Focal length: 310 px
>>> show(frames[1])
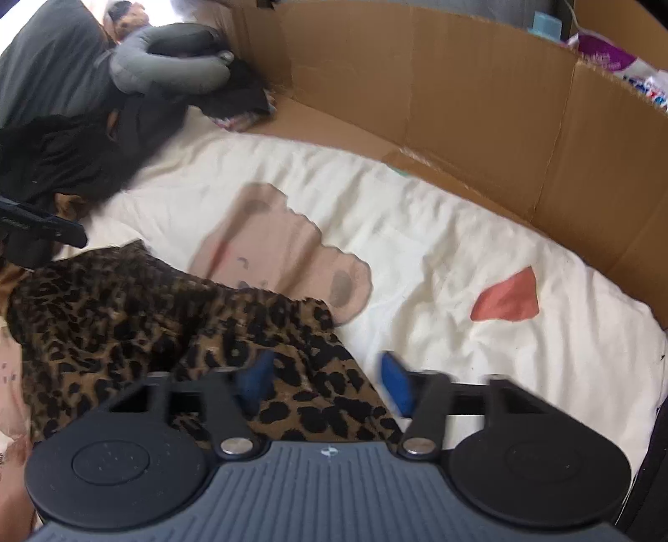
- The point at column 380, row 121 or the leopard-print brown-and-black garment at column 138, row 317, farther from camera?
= point at column 380, row 121
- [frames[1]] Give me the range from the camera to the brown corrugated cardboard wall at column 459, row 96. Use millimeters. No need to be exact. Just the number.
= 296
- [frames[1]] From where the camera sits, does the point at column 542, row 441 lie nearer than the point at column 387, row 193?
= Yes
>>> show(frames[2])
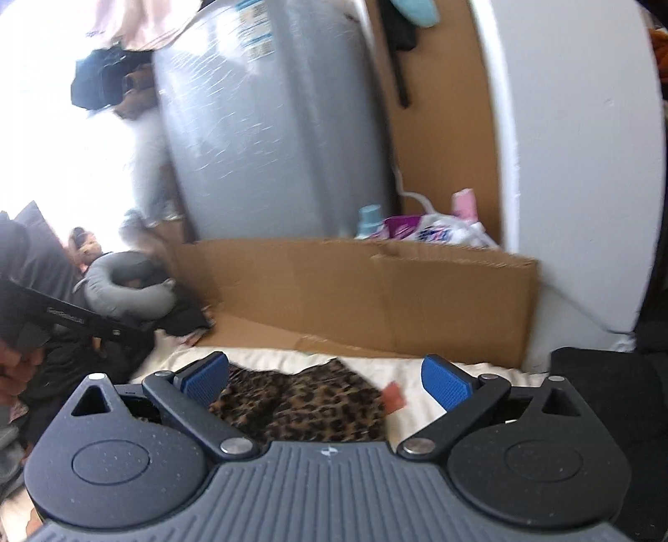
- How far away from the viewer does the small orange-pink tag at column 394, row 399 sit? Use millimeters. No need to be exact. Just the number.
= 454
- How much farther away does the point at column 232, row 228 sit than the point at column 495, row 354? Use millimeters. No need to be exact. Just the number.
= 261
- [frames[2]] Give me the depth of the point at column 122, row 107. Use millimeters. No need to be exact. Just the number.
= 614
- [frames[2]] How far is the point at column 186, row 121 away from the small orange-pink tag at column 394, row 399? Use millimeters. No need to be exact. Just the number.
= 744
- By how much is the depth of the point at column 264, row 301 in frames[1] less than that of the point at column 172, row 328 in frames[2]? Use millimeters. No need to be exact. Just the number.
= 482
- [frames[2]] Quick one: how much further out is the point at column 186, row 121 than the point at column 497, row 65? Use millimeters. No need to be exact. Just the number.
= 307
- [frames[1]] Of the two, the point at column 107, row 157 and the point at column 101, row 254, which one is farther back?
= point at column 107, row 157
